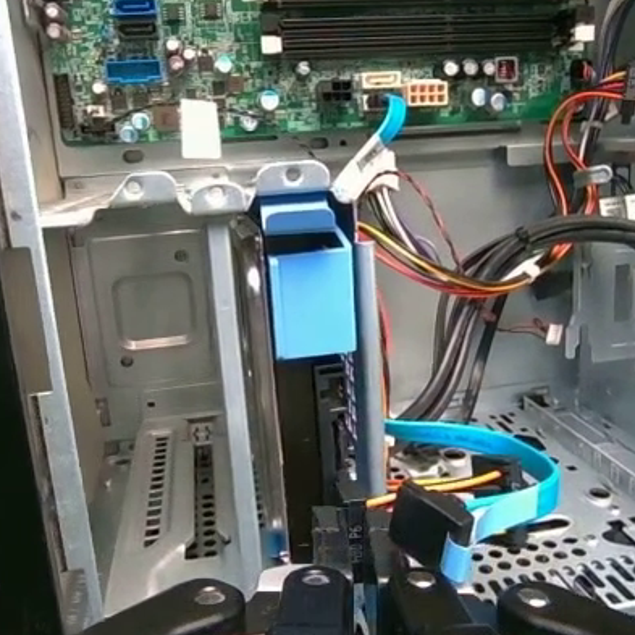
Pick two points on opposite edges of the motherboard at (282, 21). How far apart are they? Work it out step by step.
True span ≈ 23.8 cm
Opposite edges: (39, 21), (592, 21)
Apparent span = 592 - 39 = 553 px
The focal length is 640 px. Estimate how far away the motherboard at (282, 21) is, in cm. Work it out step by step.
Distance = focal length × true span / apparent span = 640 × 23.8 / 553 = 27.5 cm
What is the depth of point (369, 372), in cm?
17.4
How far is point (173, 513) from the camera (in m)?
0.231
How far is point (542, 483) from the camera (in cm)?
16.2
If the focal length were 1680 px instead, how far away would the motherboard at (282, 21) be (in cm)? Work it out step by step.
Distance = focal length × true span / apparent span = 1680 × 23.8 / 553 = 72.3 cm
